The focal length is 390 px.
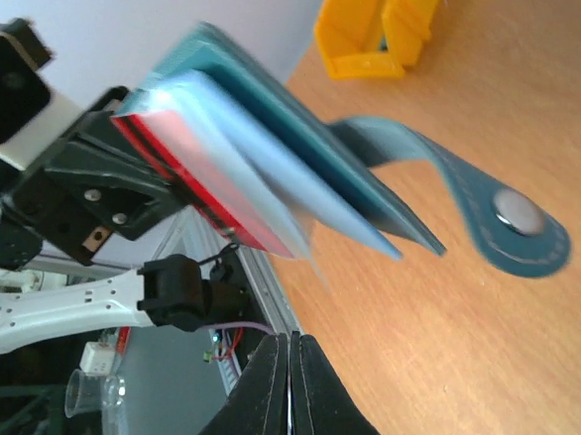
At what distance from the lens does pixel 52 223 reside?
0.22 meters

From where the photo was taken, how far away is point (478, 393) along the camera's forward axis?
31.7cm

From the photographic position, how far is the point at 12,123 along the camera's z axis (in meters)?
0.19

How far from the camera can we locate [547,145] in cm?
32.2

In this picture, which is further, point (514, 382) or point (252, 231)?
point (514, 382)

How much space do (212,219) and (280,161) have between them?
0.273 feet

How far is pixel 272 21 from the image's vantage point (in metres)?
0.64

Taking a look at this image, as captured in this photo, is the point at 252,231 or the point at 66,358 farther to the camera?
the point at 66,358

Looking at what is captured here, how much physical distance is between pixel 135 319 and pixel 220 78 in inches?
17.12

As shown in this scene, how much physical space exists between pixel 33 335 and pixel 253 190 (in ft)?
1.51

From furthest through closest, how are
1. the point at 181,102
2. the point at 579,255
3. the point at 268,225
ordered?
the point at 579,255 → the point at 268,225 → the point at 181,102

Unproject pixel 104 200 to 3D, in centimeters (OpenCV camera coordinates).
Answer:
(-10.4, -0.9, 21.6)

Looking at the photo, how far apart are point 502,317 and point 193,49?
1.040ft

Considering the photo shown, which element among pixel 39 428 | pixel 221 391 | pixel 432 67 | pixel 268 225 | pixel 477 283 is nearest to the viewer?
pixel 268 225

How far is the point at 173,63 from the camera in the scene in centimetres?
11.7

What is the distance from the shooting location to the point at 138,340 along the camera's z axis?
839 millimetres

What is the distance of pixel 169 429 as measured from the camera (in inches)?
25.79

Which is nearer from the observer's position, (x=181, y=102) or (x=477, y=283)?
(x=181, y=102)

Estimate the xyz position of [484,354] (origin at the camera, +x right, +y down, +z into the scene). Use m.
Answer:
(0.160, 0.113, 0.321)

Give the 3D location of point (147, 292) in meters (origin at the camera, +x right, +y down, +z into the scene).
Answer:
(-0.176, 0.093, 0.477)

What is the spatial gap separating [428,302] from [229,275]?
0.34 meters

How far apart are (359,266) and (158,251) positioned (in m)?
0.54

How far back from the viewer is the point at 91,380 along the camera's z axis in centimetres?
82.0
